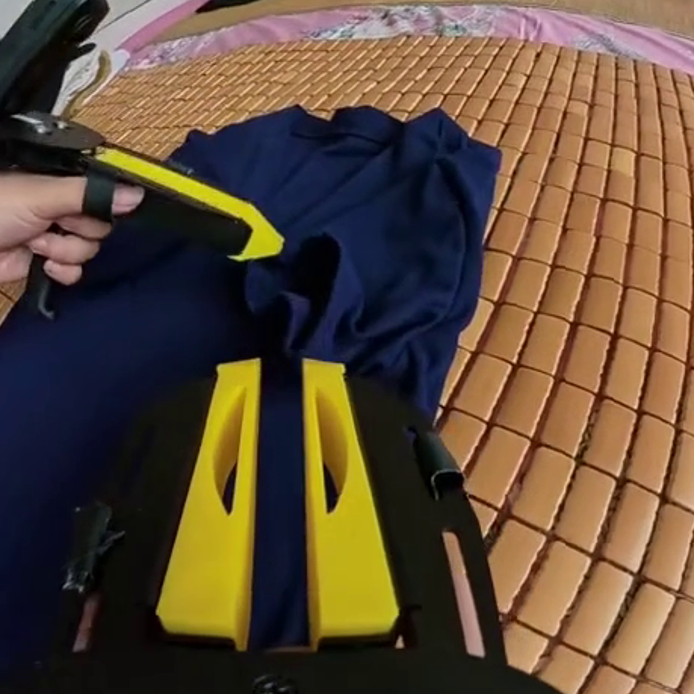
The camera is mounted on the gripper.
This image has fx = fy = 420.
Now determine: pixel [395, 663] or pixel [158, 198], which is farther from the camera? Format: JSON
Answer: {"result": "pixel [158, 198]"}
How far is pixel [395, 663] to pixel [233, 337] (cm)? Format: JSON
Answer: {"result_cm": 24.1}
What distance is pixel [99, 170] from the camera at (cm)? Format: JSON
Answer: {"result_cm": 17.0}
